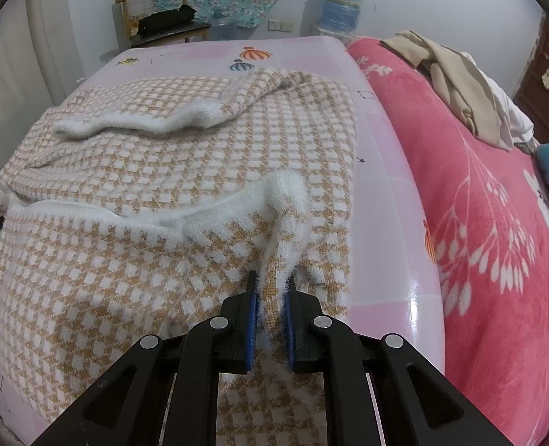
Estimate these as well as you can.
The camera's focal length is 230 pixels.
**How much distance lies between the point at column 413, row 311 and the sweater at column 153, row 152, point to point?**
I get 8.5 inches.

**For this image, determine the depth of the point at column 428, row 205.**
Close to 7.2 inches.

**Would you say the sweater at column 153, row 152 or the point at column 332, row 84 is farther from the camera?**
My answer is the point at column 332, row 84.

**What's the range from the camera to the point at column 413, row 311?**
Looks like 4.9 inches.

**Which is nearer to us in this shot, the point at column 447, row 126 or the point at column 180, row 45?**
The point at column 447, row 126.

